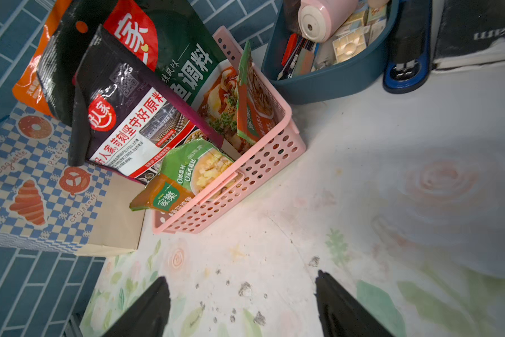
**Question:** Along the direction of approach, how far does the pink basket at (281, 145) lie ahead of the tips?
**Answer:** 6.5 inches.

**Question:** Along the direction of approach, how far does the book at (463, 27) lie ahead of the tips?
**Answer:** 6.7 inches.

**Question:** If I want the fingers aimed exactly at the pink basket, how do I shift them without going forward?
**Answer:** Right by 2.1 inches and up by 0.5 inches.

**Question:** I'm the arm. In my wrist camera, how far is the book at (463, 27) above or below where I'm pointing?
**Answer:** Up by 5.0 inches.

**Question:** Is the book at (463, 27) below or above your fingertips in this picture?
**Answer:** Above.

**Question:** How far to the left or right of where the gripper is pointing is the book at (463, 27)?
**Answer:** Right by 8.8 inches.

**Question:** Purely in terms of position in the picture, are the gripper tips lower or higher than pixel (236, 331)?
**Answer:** Higher.

